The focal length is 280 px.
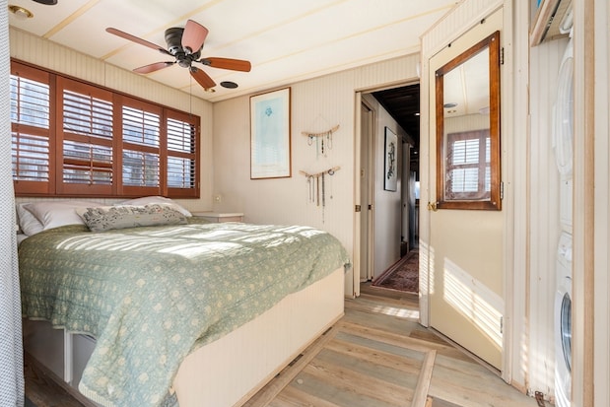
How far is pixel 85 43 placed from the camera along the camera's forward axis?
8.79 ft

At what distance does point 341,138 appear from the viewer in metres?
3.24

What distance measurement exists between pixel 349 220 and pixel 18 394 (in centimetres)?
274

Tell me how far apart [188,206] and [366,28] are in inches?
122

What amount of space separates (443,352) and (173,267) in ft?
6.42

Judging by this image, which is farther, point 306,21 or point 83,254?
point 306,21

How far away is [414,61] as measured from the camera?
2.87 meters

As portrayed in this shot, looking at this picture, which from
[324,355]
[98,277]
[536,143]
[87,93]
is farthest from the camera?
[87,93]

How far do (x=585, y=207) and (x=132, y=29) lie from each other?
10.5 feet

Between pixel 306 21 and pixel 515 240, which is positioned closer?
pixel 515 240

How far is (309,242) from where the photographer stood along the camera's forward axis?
213 cm

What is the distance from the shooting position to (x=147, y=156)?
11.3ft

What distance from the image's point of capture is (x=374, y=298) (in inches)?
127

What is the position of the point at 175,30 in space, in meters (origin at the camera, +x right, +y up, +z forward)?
(-1.06, 1.42, 2.30)

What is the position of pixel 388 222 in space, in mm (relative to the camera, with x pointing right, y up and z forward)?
(1395, -312, 4679)

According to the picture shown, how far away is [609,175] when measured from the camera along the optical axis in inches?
28.1

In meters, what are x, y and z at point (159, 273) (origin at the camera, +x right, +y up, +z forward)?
(-0.58, -0.28, 1.12)

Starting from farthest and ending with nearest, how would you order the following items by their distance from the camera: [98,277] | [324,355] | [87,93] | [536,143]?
[87,93] > [324,355] > [536,143] > [98,277]

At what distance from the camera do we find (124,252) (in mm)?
1329

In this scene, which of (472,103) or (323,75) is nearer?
(472,103)

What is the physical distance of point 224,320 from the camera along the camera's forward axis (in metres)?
1.27

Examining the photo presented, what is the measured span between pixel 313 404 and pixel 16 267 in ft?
5.35

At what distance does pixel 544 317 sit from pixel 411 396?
32.8 inches
